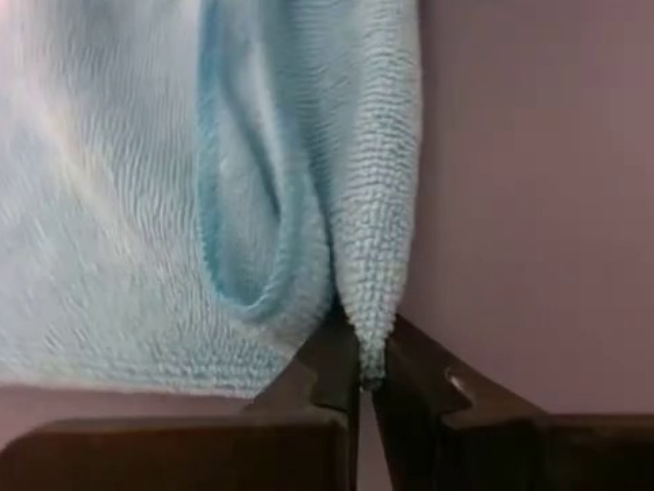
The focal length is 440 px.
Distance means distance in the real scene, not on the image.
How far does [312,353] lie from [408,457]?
2.3 centimetres

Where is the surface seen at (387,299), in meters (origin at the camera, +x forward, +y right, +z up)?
(0.093, 0.013, -0.011)

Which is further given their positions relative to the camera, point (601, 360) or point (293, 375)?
point (601, 360)

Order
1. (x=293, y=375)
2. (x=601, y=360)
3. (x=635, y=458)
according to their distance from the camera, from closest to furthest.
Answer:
(x=635, y=458) → (x=293, y=375) → (x=601, y=360)

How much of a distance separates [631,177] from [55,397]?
0.506 ft

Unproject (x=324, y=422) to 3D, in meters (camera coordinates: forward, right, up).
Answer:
(0.035, 0.000, -0.014)

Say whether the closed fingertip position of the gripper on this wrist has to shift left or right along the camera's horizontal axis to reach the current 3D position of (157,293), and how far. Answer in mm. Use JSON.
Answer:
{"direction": "left", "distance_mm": 52}

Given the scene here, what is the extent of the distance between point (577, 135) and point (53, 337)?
140 mm

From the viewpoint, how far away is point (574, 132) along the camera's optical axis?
0.345 feet

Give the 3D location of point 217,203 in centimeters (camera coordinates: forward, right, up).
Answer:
(11.0, -2.7, 1.0)

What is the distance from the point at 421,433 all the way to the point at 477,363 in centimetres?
4.0

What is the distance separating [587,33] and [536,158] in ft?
0.115

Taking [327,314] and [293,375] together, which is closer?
[293,375]

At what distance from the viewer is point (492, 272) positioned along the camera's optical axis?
10.3 cm

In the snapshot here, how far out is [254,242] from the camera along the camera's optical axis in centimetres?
10.9

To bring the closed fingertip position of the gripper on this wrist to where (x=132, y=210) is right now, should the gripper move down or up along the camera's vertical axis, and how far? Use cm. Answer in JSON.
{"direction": "up", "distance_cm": 2.9}

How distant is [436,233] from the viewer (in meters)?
0.107

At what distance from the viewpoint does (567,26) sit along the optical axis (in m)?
0.110

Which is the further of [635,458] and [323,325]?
[323,325]

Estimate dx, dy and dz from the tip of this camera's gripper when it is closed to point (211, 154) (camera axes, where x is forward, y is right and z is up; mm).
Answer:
(2, -38, 43)

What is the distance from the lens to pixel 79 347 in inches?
4.38

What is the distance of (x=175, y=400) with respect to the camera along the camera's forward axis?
111 mm

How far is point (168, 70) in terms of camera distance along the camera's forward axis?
4.56 inches

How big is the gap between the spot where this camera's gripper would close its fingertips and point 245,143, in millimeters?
55

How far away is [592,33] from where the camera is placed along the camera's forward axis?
0.357ft

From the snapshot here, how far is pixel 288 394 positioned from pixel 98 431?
32 mm

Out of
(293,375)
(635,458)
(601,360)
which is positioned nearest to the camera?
(635,458)
